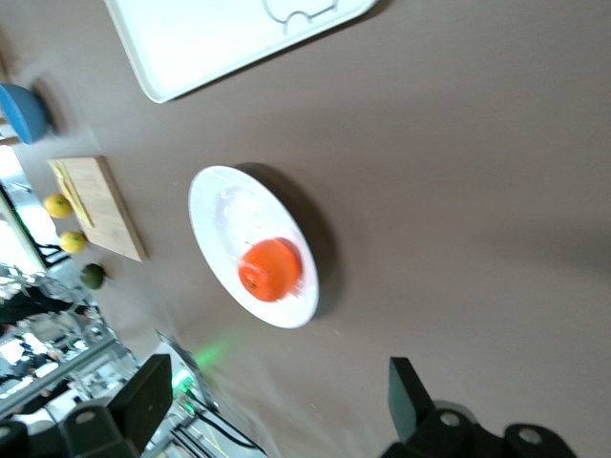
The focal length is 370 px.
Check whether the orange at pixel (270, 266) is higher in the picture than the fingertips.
Yes.
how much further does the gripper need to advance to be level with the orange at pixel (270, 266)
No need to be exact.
0.25m.
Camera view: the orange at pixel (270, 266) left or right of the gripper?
Left.
